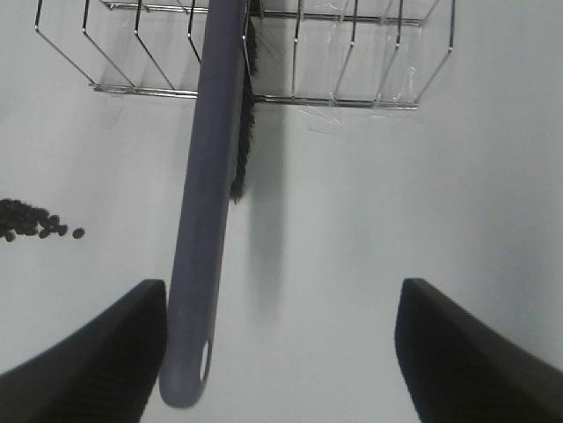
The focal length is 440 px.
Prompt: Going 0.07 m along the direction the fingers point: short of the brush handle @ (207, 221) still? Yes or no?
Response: yes

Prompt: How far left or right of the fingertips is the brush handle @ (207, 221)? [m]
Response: left: 0.043

